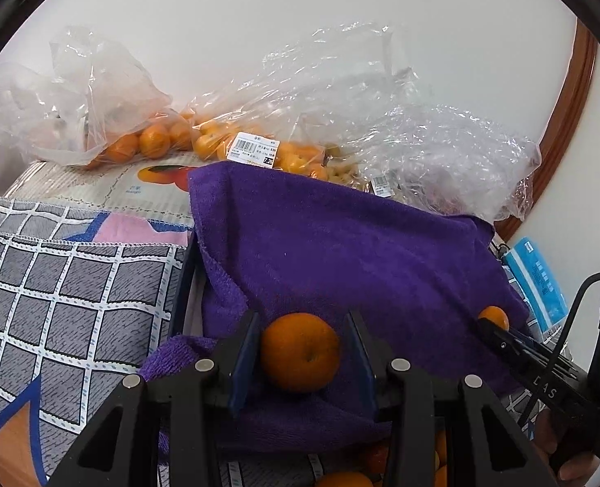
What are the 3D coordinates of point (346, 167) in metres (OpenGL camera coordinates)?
(0.054, 0.090, -0.286)

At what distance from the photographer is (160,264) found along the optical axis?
0.15 m

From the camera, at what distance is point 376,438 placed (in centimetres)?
8.6

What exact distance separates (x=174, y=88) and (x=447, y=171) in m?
0.38

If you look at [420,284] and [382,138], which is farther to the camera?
[382,138]

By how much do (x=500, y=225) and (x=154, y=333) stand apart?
0.73 m

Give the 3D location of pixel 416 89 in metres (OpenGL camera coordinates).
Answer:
(0.173, 0.234, -0.298)

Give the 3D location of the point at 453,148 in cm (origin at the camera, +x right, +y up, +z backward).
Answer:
(18.8, 11.9, -25.2)

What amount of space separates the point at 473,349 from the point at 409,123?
26.5 cm

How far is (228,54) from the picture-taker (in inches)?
9.86

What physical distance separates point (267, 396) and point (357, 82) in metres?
0.33

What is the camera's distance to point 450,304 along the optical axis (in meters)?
0.21

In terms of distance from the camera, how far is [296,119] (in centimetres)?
26.6

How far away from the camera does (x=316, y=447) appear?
0.08 meters

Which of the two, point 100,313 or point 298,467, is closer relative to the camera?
point 298,467

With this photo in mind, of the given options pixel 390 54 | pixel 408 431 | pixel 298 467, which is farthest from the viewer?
pixel 390 54

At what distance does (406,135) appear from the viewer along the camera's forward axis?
0.891 ft

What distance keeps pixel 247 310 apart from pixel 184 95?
0.32 metres

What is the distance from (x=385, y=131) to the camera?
0.28m

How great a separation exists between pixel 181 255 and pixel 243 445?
0.420ft

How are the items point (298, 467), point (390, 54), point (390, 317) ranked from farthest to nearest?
point (390, 54) > point (390, 317) > point (298, 467)

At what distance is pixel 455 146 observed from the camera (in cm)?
25.0

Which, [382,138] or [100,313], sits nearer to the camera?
[100,313]
